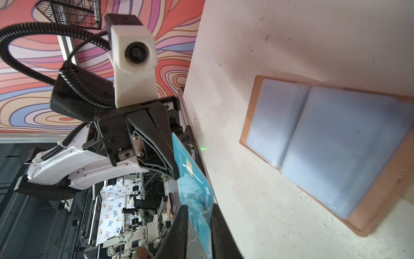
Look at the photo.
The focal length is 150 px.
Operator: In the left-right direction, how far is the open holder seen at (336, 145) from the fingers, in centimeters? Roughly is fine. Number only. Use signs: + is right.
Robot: +12
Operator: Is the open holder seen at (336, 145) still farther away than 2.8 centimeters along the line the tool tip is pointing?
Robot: yep
